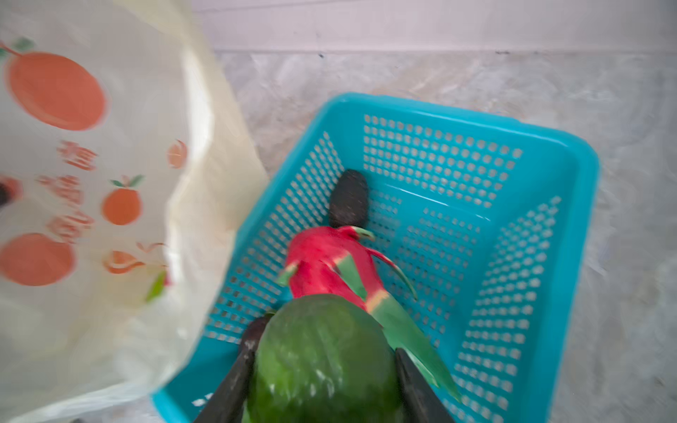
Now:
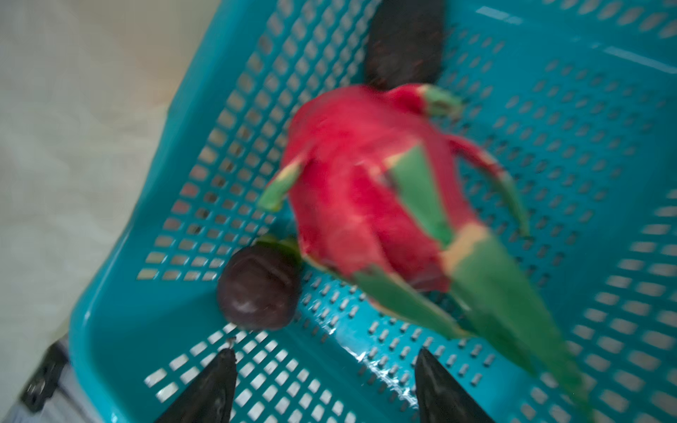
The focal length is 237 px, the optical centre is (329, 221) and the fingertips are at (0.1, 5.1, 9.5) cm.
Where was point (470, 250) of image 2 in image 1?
[379, 302]
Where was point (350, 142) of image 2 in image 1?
[319, 253]
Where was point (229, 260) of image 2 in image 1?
[246, 326]
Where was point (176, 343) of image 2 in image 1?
[208, 384]
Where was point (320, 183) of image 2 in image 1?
[306, 272]
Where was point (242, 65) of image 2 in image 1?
[269, 214]
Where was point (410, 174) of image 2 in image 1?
[346, 267]
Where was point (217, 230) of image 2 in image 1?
[241, 305]
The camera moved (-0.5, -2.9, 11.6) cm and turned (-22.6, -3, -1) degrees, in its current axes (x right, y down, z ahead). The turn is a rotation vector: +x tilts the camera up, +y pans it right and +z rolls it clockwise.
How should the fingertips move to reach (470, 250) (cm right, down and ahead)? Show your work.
Same point in image 1: (379, 302)
Lens distortion: small
Corrected for the turn = (379, 302) rotated by (22.6, 3, 1) degrees = (389, 207)
Shift in x = 389 - 470 = -81 px
Pixels from centre = 389 - 329 = 60 px
Depth = (focal length · move right - pixels from centre · move ahead) / shift = (237 · (-0.5) - 60 · 11.6) / (-81) = (-118.5 - 696) / (-81) = -814.5 / (-81) = 10.1 cm
Right of the camera = (x - centre x) · depth / focal length = (470 - 329) · 10.1 / 237 = 6.0 cm
Down from the camera = (y - centre y) · depth / focal length = (250 - 221) · 10.1 / 237 = 1.2 cm
From the fingertips = (right, down, depth) - fingertips = (6.0, 1.2, 10.1) - (0.1, 5.1, 9.5) = (5.9, -3.9, 0.6) cm
Between the fingers? no
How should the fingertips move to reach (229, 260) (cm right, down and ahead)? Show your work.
Same point in image 1: (246, 326)
Lens distortion: small
Corrected for the turn = (246, 326) rotated by (22.6, 3, 1) degrees = (265, 224)
Shift in x = 265 - 229 = 36 px
Pixels from centre = 265 - 329 = -64 px
Depth = (focal length · move right - pixels from centre · move ahead) / shift = (237 · (-0.5) - (-64) · 11.6) / 36 = (-118.5 - (-742.4)) / 36 = 623.9 / 36 = 17.3 cm
Right of the camera = (x - centre x) · depth / focal length = (229 - 329) · 17.3 / 237 = -7.3 cm
Down from the camera = (y - centre y) · depth / focal length = (260 - 221) · 17.3 / 237 = 2.8 cm
From the fingertips = (right, down, depth) - fingertips = (-7.3, 2.8, 17.3) - (0.1, 5.1, 9.5) = (-7.4, -2.3, 7.8) cm
Between the fingers? no
